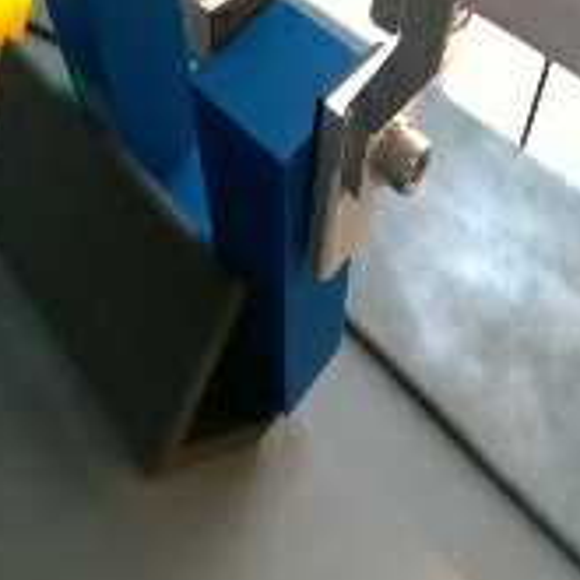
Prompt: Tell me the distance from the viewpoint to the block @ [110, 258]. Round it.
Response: 16 centimeters.

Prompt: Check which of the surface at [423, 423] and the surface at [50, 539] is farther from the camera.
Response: The surface at [423, 423].

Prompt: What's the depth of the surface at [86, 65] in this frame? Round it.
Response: 16 centimeters.

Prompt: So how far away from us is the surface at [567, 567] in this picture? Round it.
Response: 30 centimeters.

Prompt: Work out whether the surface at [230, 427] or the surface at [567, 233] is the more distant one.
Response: The surface at [567, 233].

